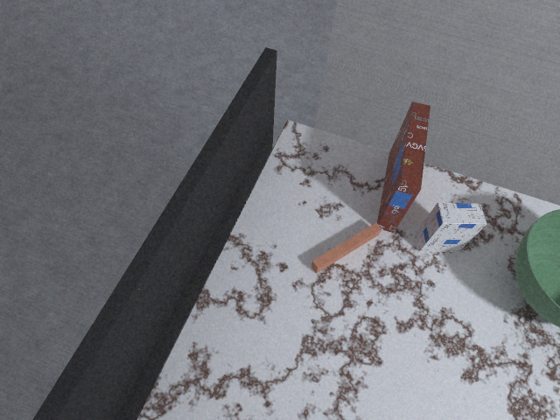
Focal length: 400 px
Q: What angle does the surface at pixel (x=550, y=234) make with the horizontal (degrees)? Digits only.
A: 63
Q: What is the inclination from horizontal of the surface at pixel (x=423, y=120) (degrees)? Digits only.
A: 0
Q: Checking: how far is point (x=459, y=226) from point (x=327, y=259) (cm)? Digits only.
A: 19
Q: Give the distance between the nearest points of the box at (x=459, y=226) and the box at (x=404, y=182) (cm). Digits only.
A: 3
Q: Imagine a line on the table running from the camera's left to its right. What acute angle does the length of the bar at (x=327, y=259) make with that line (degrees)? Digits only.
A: 33
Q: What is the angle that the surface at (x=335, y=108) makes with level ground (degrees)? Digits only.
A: 90
